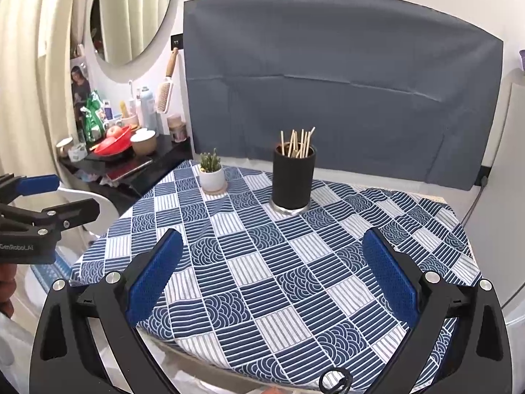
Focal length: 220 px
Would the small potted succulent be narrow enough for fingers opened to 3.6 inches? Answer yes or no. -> Yes
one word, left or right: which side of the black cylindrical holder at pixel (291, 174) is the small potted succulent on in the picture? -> Left
